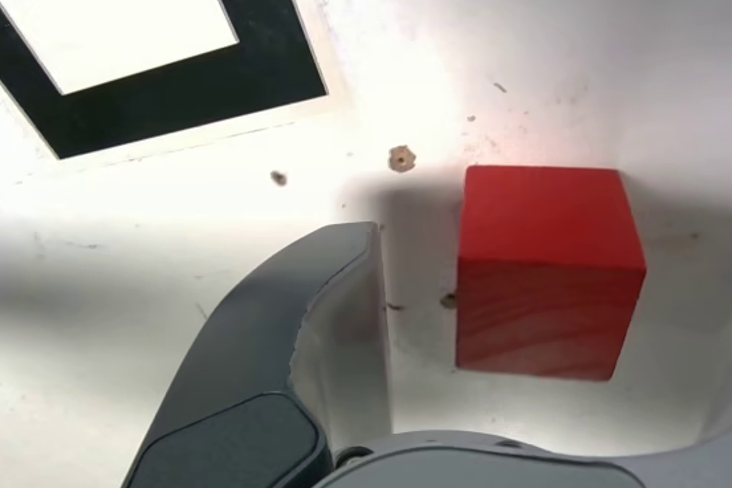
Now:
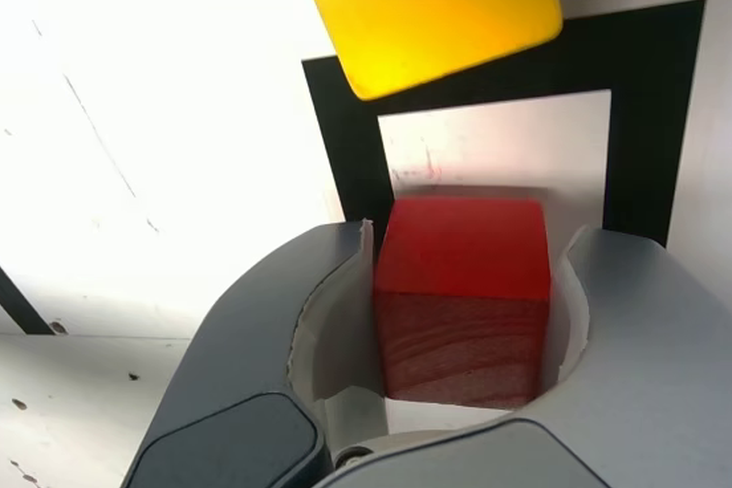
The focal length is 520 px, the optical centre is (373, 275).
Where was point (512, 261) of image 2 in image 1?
moved
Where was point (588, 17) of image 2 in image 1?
out of view
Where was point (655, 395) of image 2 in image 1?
out of view
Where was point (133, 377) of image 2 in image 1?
out of view
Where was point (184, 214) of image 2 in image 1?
out of view
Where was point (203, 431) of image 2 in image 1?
on the gripper
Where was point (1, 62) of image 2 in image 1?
out of view
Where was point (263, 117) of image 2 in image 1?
out of view
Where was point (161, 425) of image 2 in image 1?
on the gripper
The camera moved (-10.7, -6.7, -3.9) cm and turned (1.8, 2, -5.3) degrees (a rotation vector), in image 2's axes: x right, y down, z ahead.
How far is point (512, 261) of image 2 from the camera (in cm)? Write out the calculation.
In image 1: it moved, so can't triangulate
Depth by eye ~ 11.9 cm
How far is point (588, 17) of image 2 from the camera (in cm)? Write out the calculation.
In image 1: out of view, so can't triangulate
Depth by eye ~ 12.0 cm
